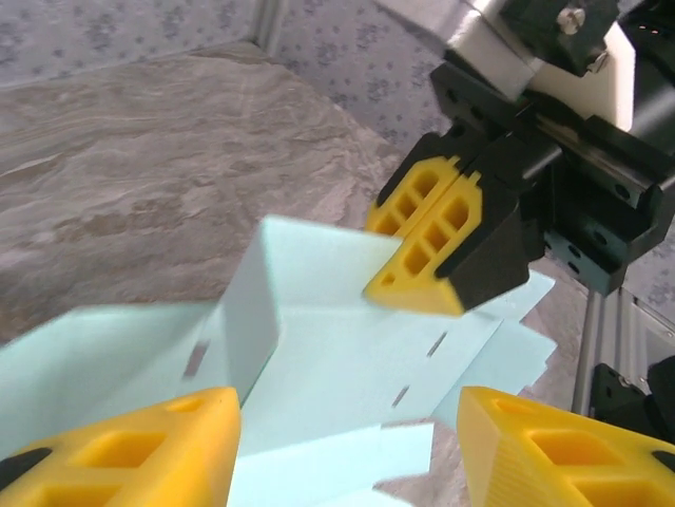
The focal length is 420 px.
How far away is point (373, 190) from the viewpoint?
23.17 inches

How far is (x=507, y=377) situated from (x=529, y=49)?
0.218m

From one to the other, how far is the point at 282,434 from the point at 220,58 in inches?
24.48

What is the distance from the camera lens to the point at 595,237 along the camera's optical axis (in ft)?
0.497

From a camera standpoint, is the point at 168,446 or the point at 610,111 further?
the point at 610,111

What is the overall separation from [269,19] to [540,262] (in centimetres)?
63.0

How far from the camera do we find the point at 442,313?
170 mm

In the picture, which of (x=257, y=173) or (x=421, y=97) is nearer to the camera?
(x=257, y=173)

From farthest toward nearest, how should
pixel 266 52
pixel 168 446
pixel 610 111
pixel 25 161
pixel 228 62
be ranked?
pixel 266 52
pixel 228 62
pixel 25 161
pixel 610 111
pixel 168 446

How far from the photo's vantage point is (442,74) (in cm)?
17.0

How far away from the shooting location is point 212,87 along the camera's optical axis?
598 mm

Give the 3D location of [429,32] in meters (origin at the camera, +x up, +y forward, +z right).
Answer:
(0.056, 0.104, 0.022)

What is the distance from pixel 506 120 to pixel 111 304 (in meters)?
0.330

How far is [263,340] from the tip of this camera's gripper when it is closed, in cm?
6.4

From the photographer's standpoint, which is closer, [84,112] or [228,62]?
[84,112]

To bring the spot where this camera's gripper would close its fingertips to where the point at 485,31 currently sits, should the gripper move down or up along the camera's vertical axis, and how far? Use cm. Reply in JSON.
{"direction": "up", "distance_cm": 8.9}

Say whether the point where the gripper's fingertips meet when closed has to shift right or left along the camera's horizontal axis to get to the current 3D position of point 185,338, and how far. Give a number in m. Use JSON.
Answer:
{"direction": "left", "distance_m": 0.053}

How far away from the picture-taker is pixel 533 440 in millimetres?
66

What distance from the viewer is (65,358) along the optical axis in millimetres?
110

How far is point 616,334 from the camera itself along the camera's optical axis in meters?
0.591

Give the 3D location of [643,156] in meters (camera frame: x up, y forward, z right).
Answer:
(0.029, 0.124, 0.091)

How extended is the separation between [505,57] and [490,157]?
4.4 cm

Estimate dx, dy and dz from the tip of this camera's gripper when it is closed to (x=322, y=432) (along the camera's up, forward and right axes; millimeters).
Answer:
(-65, 138, -13)

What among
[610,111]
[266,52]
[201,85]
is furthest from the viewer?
[266,52]

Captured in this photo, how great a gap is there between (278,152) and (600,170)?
1.544ft

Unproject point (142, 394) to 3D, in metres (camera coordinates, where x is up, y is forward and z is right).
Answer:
(-0.046, 0.134, -0.065)

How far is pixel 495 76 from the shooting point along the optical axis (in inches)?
4.40
